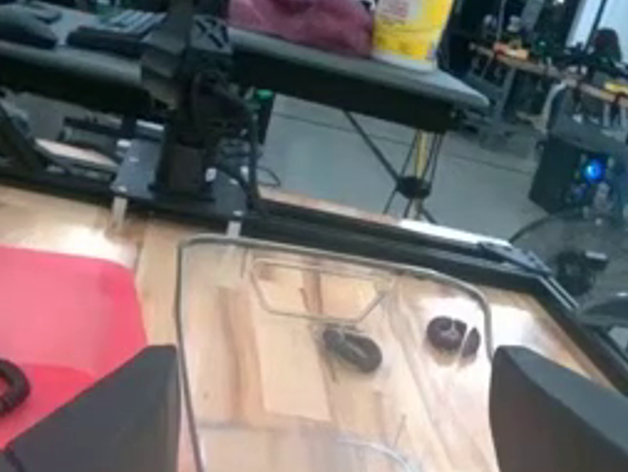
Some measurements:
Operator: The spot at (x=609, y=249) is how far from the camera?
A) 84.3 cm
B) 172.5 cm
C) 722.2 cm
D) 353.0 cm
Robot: D)
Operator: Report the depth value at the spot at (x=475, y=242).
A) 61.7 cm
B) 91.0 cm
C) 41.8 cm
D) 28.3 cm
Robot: B)
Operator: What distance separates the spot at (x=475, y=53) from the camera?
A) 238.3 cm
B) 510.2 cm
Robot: B)
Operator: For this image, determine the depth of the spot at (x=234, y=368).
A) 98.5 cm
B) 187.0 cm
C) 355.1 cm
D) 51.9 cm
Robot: D)
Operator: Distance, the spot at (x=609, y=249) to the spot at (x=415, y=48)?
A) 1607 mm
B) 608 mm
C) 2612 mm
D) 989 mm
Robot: C)
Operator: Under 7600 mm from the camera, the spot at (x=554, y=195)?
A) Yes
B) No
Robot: A)
